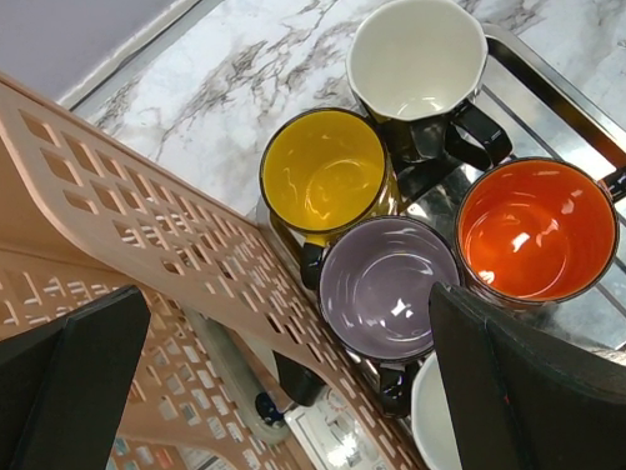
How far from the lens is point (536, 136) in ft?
1.232

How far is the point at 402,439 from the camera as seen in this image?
1.098 ft

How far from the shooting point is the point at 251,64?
461mm

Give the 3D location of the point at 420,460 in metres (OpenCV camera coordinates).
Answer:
(0.074, 0.156, 0.337)

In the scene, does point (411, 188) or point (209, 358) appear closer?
point (209, 358)

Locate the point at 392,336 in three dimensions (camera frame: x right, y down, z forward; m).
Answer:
(0.059, 0.075, 0.360)

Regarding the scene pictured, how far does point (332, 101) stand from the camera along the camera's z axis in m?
0.430

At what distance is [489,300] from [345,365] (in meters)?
0.111

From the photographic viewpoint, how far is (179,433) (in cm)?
26.9

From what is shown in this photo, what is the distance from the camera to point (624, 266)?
0.342 meters

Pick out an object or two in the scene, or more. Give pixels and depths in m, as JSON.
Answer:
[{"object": "orange cup", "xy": [536, 229], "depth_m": 0.352}, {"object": "purple cup", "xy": [387, 284], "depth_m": 0.373}, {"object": "black cup", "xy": [416, 56], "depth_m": 0.313}, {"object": "yellow cup", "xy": [324, 171], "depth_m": 0.404}]

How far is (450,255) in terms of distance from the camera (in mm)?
288

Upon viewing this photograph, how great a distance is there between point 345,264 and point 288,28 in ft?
0.827

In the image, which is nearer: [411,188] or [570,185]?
[570,185]

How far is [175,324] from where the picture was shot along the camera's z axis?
0.356 meters

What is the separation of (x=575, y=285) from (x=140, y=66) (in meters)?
0.445

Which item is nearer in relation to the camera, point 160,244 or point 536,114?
point 160,244

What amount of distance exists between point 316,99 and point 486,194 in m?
0.186
